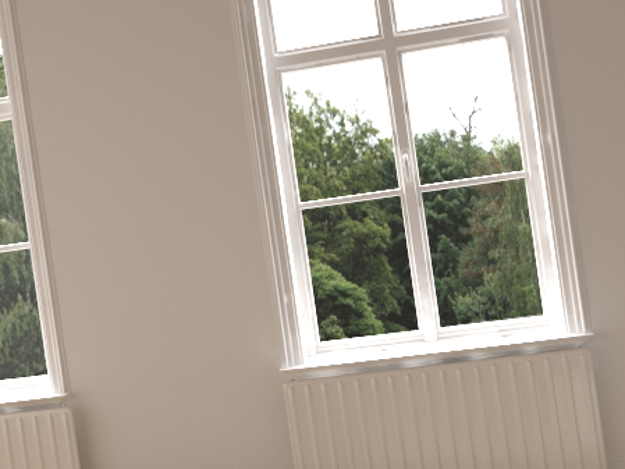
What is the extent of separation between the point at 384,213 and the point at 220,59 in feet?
3.14

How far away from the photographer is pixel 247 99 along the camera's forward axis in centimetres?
514

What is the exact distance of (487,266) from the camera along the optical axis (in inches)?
208

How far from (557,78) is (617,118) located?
279 millimetres

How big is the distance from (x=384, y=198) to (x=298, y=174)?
0.38 m

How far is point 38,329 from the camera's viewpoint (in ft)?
18.0

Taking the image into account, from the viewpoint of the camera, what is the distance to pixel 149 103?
17.0ft

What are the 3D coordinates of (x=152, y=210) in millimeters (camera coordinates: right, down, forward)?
(-678, -101, 5197)

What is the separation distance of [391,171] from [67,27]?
4.97 feet

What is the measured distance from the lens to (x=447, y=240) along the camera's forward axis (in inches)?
209

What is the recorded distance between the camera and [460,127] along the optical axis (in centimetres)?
528

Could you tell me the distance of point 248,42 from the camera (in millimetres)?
5154

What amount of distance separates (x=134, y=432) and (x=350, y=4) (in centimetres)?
204

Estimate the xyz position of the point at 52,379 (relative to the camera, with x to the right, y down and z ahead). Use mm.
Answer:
(-1132, 632, 5289)

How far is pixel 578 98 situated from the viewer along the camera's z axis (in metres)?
5.03

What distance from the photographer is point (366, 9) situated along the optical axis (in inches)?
209

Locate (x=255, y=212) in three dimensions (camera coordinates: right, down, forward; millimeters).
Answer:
(-240, -93, 5158)

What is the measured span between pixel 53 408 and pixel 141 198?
3.20 ft
